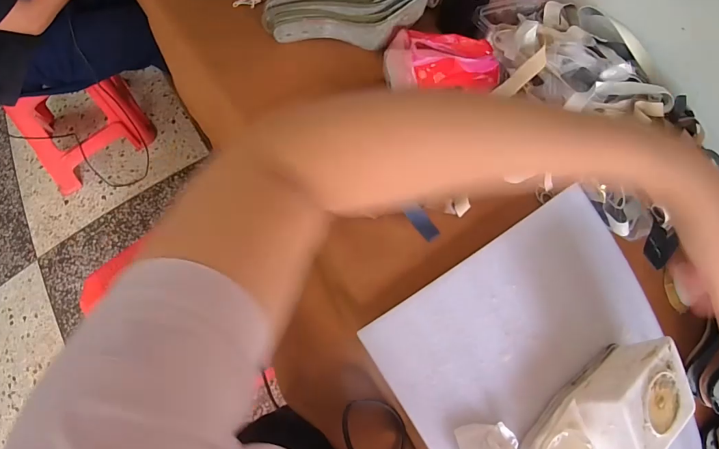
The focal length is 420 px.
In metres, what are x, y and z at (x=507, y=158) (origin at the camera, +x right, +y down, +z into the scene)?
(0.190, -0.089, 0.512)

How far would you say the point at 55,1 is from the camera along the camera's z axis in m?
0.598

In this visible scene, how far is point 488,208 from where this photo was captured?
49.6 centimetres

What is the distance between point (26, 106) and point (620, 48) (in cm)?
123.4

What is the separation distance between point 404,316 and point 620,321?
0.300m

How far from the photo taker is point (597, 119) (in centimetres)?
48.4

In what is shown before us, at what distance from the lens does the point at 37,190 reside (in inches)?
44.92

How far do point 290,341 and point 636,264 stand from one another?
0.477m

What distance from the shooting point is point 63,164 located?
107.4cm

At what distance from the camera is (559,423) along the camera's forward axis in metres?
0.372

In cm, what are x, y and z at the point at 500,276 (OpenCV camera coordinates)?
(16.1, 5.2, 45.7)

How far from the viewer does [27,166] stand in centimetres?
117.9

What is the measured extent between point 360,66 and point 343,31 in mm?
51

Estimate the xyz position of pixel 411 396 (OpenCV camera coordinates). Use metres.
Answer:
(0.055, 0.165, 0.388)

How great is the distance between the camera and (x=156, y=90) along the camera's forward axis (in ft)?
4.362

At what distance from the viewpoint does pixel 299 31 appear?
51.6 centimetres
